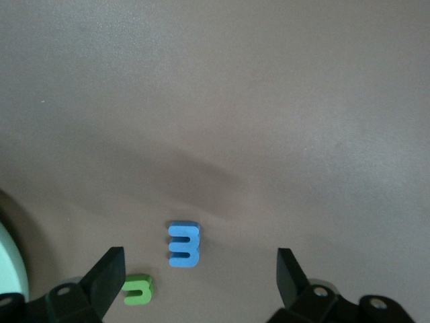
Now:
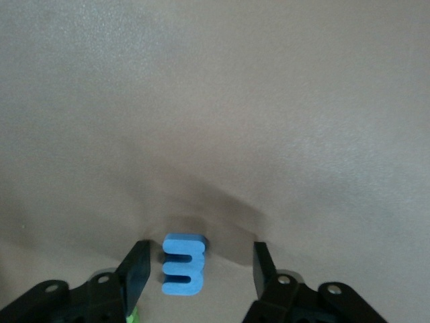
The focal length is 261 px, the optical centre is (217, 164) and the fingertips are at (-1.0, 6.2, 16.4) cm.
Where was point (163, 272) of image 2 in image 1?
[169, 250]
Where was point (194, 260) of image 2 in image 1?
[191, 240]
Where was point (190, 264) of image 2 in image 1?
[189, 244]
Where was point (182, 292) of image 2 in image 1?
[184, 264]
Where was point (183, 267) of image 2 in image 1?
[184, 246]
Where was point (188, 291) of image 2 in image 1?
[189, 263]
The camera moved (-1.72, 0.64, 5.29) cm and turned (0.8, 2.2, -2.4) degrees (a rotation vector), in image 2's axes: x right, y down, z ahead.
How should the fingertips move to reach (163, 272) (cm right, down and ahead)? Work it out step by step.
In image 1: (169, 250)
Lens distortion: small
Corrected for the turn = (169, 250) rotated by (-0.8, -2.2, 2.4) degrees = (155, 252)
Shift in y = 252 − 272 = -20 px
Pixels from centre = 252 − 164 = 88 px
Depth = (focal length × move down − pixels from centre × move ahead) ÷ shift = (261 × 0.64 − 88 × 5.29) ÷ (-20) = (167.04 − 465.52) ÷ (-20) = -298.48 ÷ (-20) = 14.9 cm
Right of the camera = (x − centre x) × depth ÷ focal length = (163 − 217) × 14.9 ÷ 261 = -3.1 cm
Down from the camera = (y − centre y) × depth ÷ focal length = (272 − 164) × 14.9 ÷ 261 = 6.2 cm
Offset = (right, down, depth) − fingertips = (-3.1, 6.2, 14.9) − (-1.0, 6.2, 16.4) = (-2.1, 0.0, -1.5) cm
Between the fingers? maybe
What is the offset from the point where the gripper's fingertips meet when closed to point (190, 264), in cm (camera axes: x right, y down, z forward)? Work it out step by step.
In image 1: (189, 244)
Lens distortion: small
Corrected for the turn = (189, 244) rotated by (-0.8, -2.2, 2.4) degrees = (175, 247)
Shift in y = 247 − 264 = -17 px
Pixels from centre = 247 − 164 = 83 px
Depth = (focal length × move down − pixels from centre × move ahead) ÷ shift = (261 × 0.64 − 83 × 5.29) ÷ (-17) = (167.04 − 439.07) ÷ (-17) = -272.03 ÷ (-17) = 16.0 cm
Right of the camera = (x − centre x) × depth ÷ focal length = (190 − 217) × 16.0 ÷ 261 = -1.7 cm
Down from the camera = (y − centre y) × depth ÷ focal length = (264 − 164) × 16.0 ÷ 261 = 6.1 cm
Offset = (right, down, depth) − fingertips = (-1.7, 6.1, 16.0) − (-1.0, 6.2, 16.4) = (-0.7, -0.1, -0.4) cm
Between the fingers? yes
